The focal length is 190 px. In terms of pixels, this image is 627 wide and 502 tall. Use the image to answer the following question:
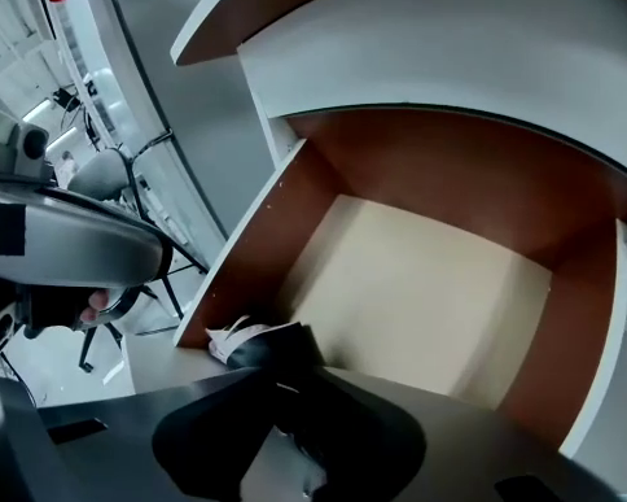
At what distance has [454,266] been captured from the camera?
179 mm

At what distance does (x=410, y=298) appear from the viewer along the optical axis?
0.613 feet

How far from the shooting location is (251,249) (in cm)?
21.5

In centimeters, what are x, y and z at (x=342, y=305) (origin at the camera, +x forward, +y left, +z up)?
(21.7, -3.4, -6.1)

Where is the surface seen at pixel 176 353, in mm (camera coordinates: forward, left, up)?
(158, 141, -104)

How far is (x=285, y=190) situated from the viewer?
222mm

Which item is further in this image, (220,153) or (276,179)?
(220,153)

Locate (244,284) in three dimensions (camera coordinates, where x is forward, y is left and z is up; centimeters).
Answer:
(22.0, 8.2, -3.9)

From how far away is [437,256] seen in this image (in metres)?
0.191

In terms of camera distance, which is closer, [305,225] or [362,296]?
[362,296]

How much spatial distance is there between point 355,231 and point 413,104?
0.162 meters

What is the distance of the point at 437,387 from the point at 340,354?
0.101 metres

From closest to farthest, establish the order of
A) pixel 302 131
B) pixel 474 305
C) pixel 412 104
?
pixel 412 104, pixel 474 305, pixel 302 131

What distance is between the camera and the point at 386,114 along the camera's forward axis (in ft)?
0.449

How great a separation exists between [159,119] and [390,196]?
0.457 metres

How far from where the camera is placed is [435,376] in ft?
0.475

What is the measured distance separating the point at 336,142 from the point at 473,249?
0.586 feet

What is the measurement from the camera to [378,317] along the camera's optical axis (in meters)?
0.194

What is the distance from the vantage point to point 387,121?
14.2 centimetres

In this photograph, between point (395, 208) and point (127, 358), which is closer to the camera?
point (127, 358)

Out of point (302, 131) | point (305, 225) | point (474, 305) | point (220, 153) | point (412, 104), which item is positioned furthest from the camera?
point (220, 153)

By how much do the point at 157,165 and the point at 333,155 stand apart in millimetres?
432

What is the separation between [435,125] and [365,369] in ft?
0.714
